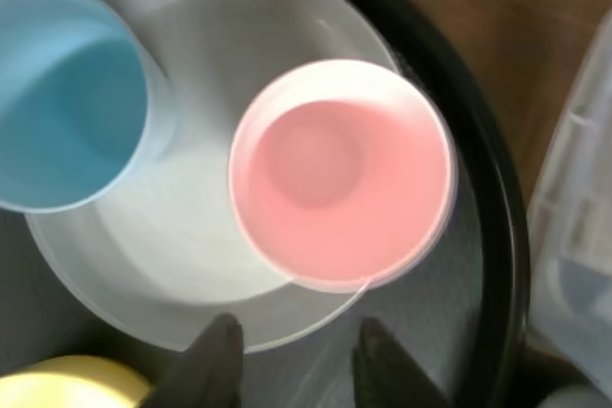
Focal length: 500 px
the pink cup seen at 340,155, width
(Unit: cm)
Answer: 7.7cm
Tell me how far it is between the yellow bowl seen at 14,407 and the small light-blue cup seen at 42,90. (Unit: cm)
Answer: 14.8cm
